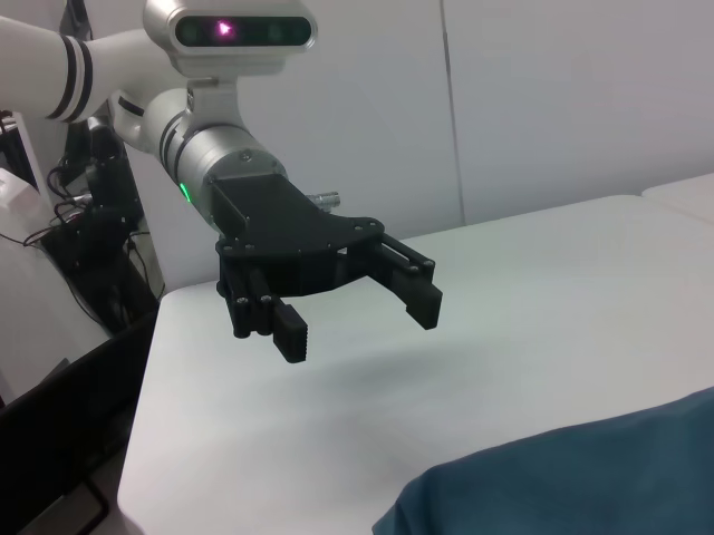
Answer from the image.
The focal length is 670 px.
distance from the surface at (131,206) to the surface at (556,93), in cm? The direct distance between the surface at (131,206) and the surface at (556,93) works out to 111.7cm.
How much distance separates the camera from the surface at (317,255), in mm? The surface at (317,255) lies at roughly 326mm from the camera.
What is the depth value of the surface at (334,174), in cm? The estimated depth of the surface at (334,174) from the camera is 93.5cm.
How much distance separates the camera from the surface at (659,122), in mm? Measured from the camera, the surface at (659,122) is 916mm away.
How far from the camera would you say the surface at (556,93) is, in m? The z-distance from the camera to the surface at (556,93) is 0.901m.
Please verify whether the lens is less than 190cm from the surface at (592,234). Yep
